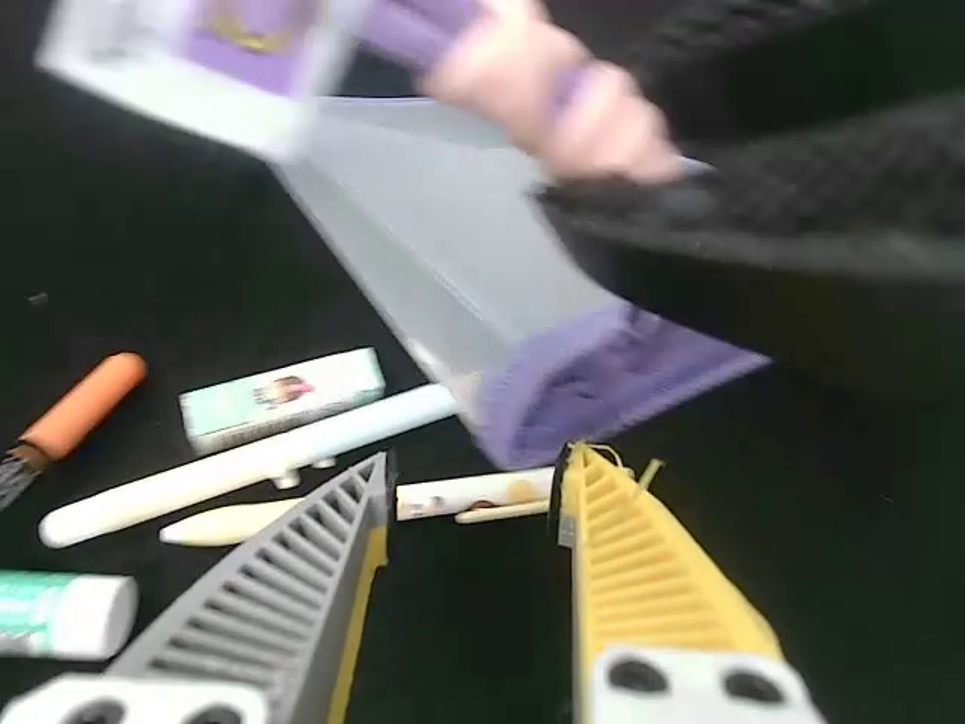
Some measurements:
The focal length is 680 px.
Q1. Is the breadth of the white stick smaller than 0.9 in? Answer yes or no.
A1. yes

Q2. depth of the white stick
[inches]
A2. 8 in

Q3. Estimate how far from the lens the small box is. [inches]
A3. 9 in

